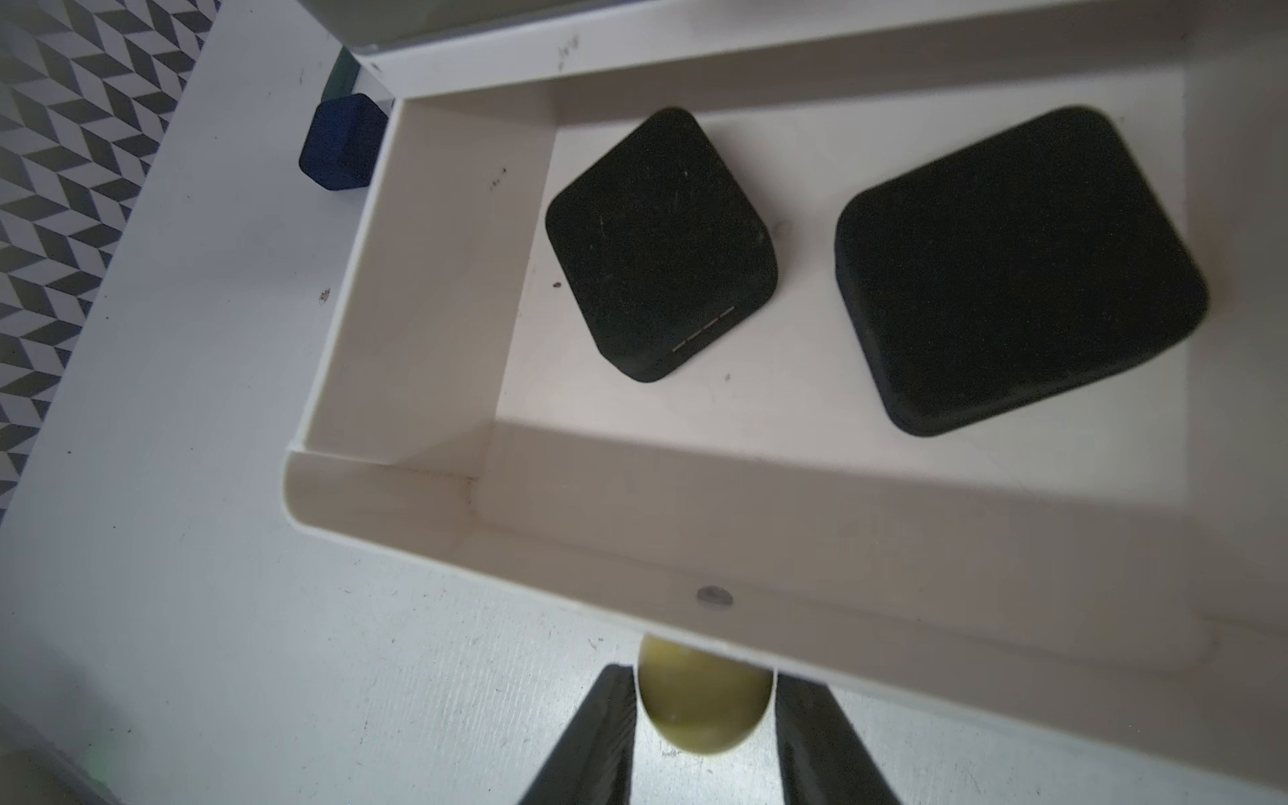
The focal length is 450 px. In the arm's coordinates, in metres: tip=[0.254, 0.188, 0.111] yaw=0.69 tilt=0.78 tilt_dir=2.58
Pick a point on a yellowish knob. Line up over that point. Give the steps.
Yellowish knob: pixel (701, 718)
Spot straight below the gripper: (701, 681)
Offset right in the image ≈ 0.003 m
Offset up in the image ≈ -0.003 m
Image right, in the arm's axes = (cos(yaw), sin(yaw)) = (cos(0.69), sin(0.69)) = (0.771, 0.637)
Image up, in the arm's axes = (-sin(yaw), cos(yaw)) = (-0.637, 0.771)
Move = offset right × image right + offset up × image up = 0.003 × (0.771, 0.637) + (-0.003) × (-0.637, 0.771) = (0.004, 0.000) m
New position = tip + move = (0.254, 0.188) + (0.004, 0.000) = (0.258, 0.188) m
Distance to move = √(0.004² + 0.000²) = 0.004 m
Lined up before the move (within 0.02 m)? 0.004 < 0.02, so yes
